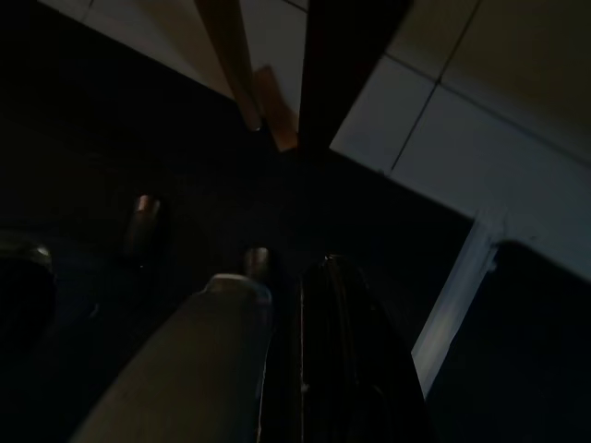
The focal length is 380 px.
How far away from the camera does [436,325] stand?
0.621 metres

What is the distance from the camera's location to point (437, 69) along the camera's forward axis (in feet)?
2.062

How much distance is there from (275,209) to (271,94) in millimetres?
192

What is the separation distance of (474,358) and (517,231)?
232mm

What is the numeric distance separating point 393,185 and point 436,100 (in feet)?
0.547

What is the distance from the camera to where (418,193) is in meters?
0.624

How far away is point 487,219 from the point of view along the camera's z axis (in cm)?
62.3

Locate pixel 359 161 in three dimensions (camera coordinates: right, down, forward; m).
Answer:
(0.111, -0.090, 0.621)

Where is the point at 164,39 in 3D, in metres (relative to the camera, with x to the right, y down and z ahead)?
(-0.218, -0.295, 0.614)

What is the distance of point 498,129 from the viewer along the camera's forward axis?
24.76 inches

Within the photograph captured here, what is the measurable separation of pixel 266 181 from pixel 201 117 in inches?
5.97

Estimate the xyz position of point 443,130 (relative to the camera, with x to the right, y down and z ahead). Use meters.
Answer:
(0.258, -0.144, 0.627)

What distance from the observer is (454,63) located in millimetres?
630

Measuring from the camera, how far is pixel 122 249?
0.607m

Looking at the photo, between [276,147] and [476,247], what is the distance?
1.257 feet

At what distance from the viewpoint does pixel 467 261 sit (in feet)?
2.039

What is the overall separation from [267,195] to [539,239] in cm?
47.6

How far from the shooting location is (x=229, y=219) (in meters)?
0.613
